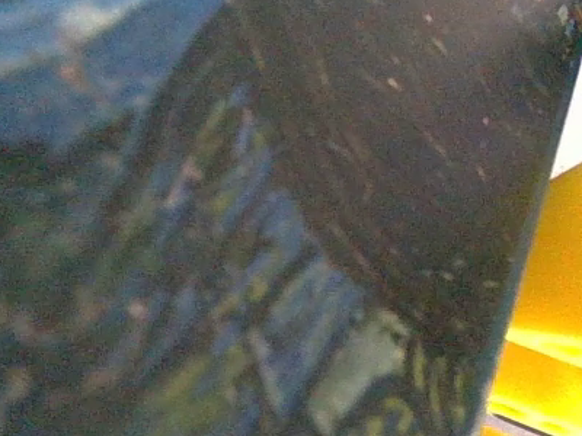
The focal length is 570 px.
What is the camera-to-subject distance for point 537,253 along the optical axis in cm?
7.4

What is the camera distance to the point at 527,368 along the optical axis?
0.380 ft

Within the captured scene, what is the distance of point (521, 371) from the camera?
0.116 metres

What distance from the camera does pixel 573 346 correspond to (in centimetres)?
6.8
